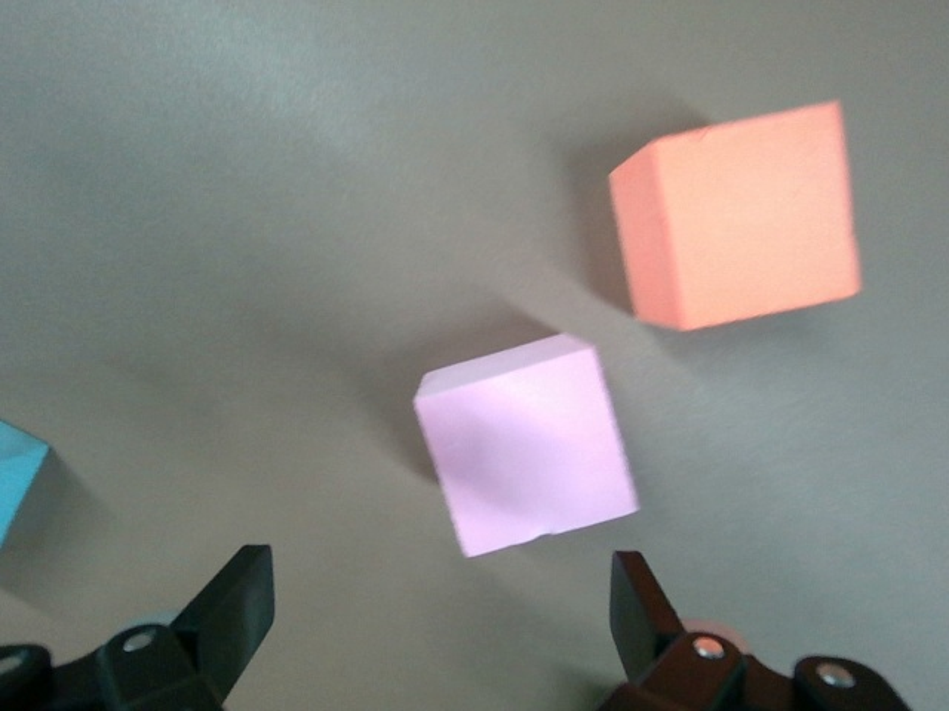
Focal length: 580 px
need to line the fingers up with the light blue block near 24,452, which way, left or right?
left
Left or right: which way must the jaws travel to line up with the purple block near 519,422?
right
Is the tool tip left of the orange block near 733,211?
Yes
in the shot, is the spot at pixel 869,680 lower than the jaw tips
Yes
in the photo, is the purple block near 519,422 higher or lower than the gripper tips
Higher
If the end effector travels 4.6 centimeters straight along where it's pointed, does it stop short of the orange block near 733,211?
No
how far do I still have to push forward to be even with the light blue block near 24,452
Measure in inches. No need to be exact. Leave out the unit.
3
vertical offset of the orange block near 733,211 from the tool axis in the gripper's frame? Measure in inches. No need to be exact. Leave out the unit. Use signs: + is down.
-4
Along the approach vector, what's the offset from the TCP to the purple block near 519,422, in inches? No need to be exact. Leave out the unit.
1
